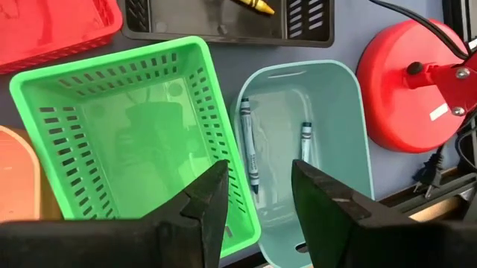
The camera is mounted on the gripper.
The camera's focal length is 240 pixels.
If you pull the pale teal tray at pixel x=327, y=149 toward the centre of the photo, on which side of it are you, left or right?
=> left
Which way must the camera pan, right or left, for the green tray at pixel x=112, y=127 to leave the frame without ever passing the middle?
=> right
